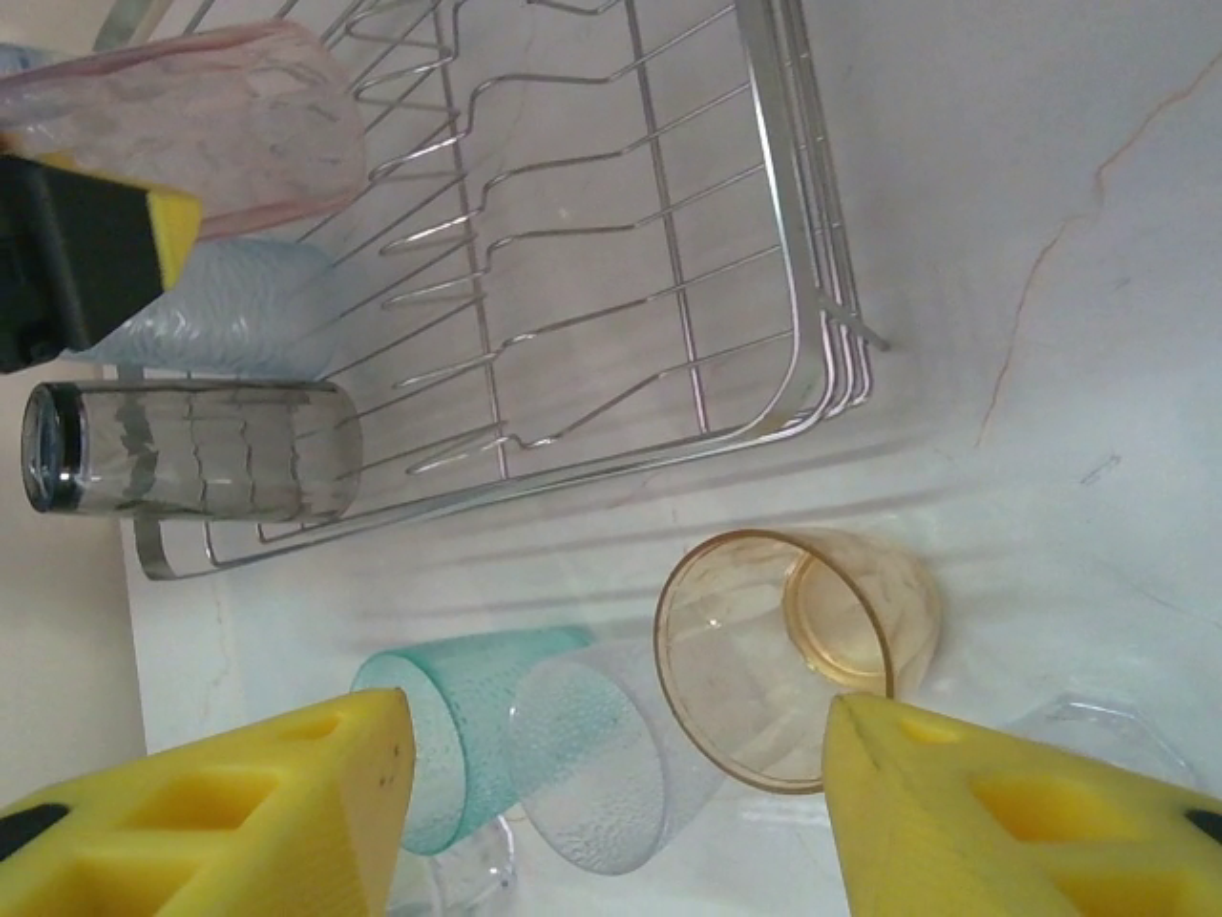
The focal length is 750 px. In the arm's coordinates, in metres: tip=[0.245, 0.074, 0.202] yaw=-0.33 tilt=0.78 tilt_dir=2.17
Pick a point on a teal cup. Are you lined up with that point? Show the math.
Teal cup: pixel (449, 755)
Where the gripper would land, going straight down: (982, 551)
Offset right in the picture ≈ -0.151 m
Offset up in the picture ≈ -0.076 m
Picture right, in the arm's axes = (cos(yaw), sin(yaw)) = (cos(-0.33), sin(-0.33)) = (0.946, -0.324)
Picture up, in the arm's axes = (-sin(yaw), cos(yaw)) = (0.324, 0.946)
Move = offset right × picture right + offset up × picture up = -0.151 × (0.946, -0.324) + (-0.076) × (0.324, 0.946) = (-0.167, -0.023) m
Goal = tip + move = (0.245, 0.074) + (-0.167, -0.023) = (0.078, 0.051) m
Length of the move = √((-0.167)² + (-0.023)²) = 0.169 m
Lined up (within 0.02 m)? 0.169 ≥ 0.02, so no
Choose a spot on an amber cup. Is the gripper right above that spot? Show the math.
Amber cup: pixel (791, 639)
Where the gripper would land, going straight down: (982, 551)
Offset right in the picture ≈ -0.064 m
Offset up in the picture ≈ -0.038 m
Picture right, in the arm's axes = (cos(yaw), sin(yaw)) = (cos(-0.33), sin(-0.33)) = (0.946, -0.324)
Picture up, in the arm's axes = (-sin(yaw), cos(yaw)) = (0.324, 0.946)
Move = offset right × picture right + offset up × picture up = -0.064 × (0.946, -0.324) + (-0.038) × (0.324, 0.946) = (-0.073, -0.015) m
Goal = tip + move = (0.245, 0.074) + (-0.073, -0.015) = (0.172, 0.059) m
Length of the move = √((-0.073)² + (-0.015)²) = 0.075 m
Lined up (within 0.02 m)? 0.075 ≥ 0.02, so no
